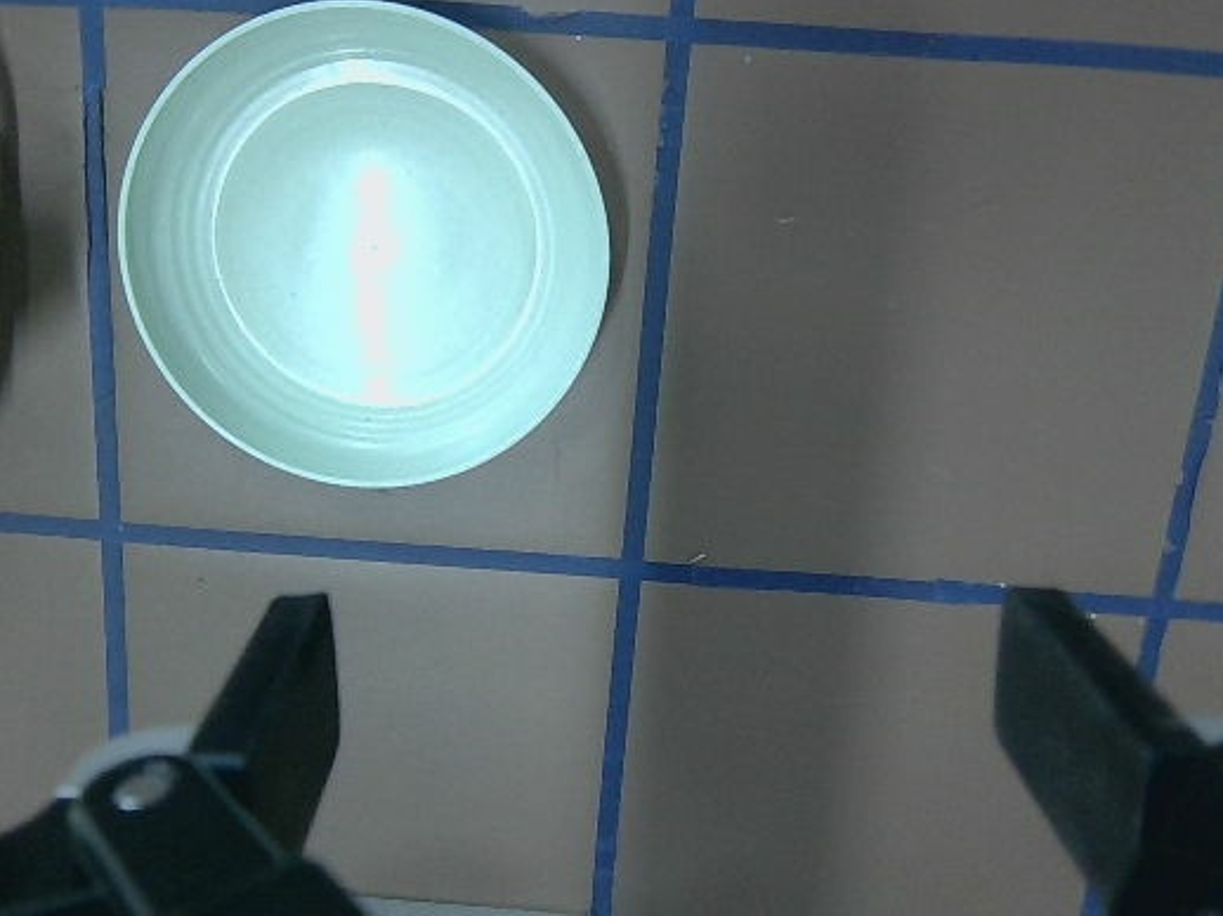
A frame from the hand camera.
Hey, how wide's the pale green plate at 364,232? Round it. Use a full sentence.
The pale green plate at 364,232 has a width of 20 cm.
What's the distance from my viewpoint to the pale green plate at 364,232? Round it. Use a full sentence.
Along the camera's viewing axis, the pale green plate at 364,232 is 46 cm out.
